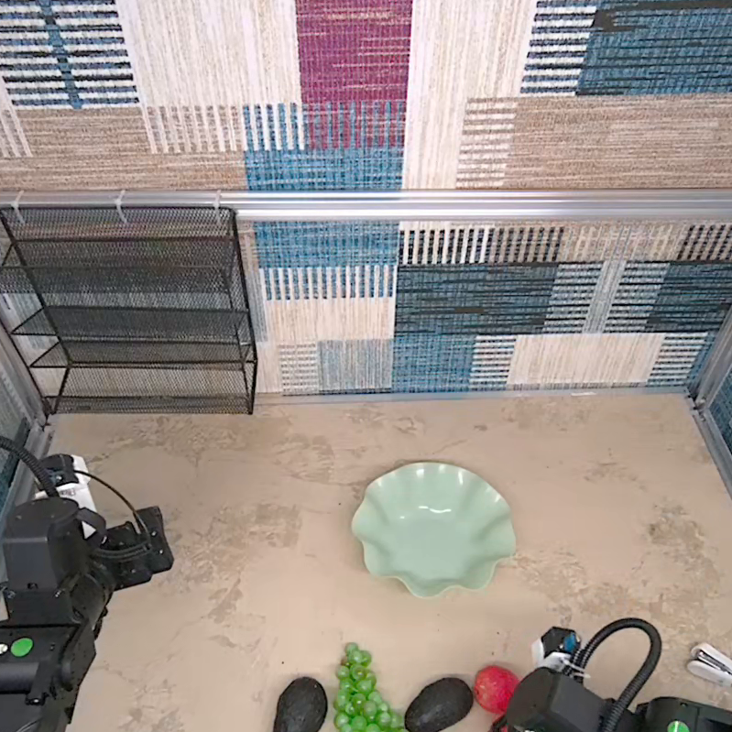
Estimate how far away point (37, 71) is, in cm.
83.3
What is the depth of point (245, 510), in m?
1.087
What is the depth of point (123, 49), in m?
0.820
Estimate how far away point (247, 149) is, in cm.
91.9
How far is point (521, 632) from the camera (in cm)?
94.7
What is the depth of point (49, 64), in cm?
83.2
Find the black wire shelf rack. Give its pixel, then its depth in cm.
(112, 310), 112.5 cm
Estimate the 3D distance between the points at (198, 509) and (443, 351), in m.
0.500
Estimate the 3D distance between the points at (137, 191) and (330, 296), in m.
0.324
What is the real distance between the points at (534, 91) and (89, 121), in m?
0.564
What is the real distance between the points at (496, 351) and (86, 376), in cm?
71.9
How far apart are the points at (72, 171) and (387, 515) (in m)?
0.649
